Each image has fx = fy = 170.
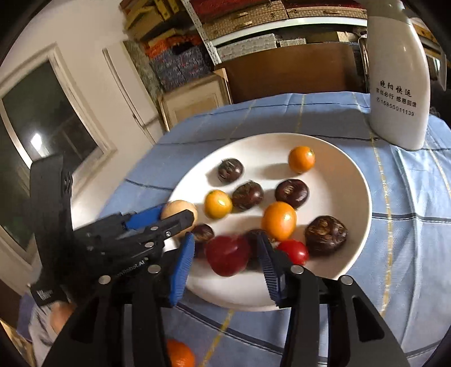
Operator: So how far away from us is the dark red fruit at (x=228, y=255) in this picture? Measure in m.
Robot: 0.136m
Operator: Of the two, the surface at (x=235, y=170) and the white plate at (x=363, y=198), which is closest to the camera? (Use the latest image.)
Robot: The white plate at (x=363, y=198)
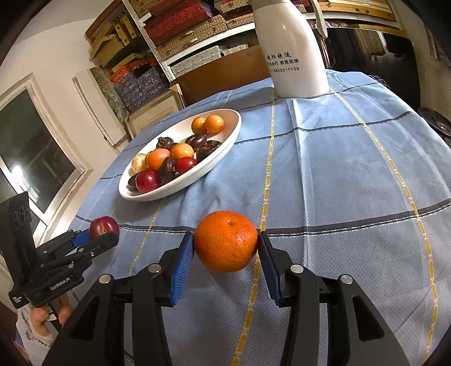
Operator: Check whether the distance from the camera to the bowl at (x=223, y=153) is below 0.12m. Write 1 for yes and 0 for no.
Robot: 0
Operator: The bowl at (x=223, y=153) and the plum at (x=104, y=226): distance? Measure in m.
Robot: 0.174m
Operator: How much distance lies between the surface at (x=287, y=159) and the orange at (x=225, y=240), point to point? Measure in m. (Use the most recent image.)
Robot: 0.143m
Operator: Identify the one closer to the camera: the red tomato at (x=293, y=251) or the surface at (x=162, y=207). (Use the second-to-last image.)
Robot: The red tomato at (x=293, y=251)
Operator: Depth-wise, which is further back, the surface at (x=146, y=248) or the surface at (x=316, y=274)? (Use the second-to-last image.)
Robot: The surface at (x=316, y=274)
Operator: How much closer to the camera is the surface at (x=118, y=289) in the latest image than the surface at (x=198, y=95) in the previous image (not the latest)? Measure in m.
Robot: 1.030m
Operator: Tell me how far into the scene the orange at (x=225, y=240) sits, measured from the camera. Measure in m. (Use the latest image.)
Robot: 0.106m
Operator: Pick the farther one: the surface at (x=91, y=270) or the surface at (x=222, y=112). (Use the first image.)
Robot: The surface at (x=222, y=112)
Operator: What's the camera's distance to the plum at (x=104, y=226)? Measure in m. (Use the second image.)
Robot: 0.159m
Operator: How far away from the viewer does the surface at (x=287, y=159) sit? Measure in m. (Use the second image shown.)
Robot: 0.204m
